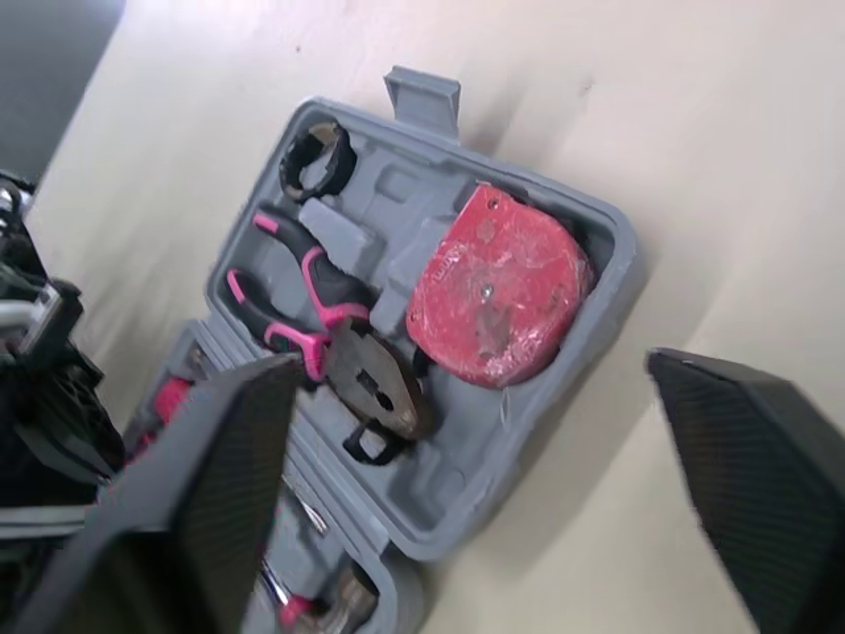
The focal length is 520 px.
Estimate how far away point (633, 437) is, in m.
0.146
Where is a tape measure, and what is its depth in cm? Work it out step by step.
Pixel: (499, 285)
Opposite edges: (455, 375), (543, 212)
Span in the image = sqrt((543 - 455)^2 + (375 - 212)^2) = 185 px
Actual span: about 5.6 cm
Distance from the camera = focal length * actual span / span in the image = 520 * 5.6 / 185 = 15.7 cm
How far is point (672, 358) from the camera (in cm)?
9.4
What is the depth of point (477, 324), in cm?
15.9
